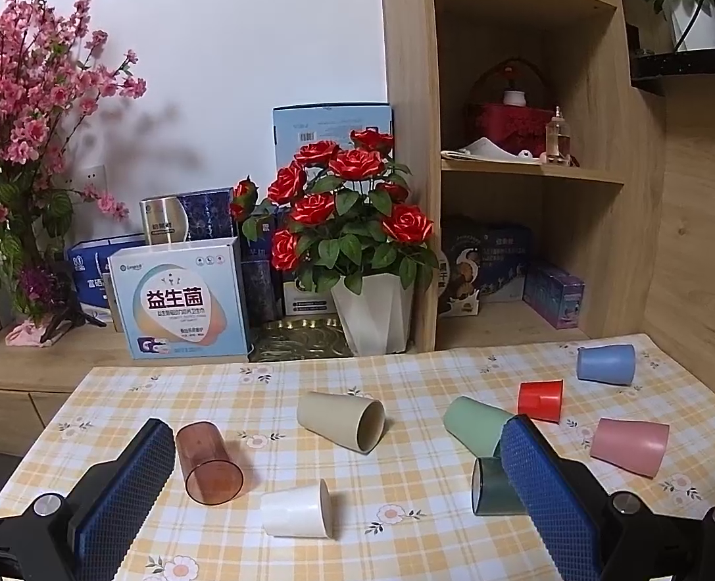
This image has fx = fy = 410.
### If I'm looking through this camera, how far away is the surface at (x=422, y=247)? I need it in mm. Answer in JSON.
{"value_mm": 667}

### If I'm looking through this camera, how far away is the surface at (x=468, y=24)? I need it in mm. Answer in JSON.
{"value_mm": 834}

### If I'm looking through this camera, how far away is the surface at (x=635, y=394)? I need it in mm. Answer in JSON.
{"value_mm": 578}

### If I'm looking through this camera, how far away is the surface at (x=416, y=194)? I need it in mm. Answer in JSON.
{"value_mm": 728}

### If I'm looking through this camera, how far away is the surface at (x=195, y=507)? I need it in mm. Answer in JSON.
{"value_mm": 401}

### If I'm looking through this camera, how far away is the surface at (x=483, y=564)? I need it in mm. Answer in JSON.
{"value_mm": 328}

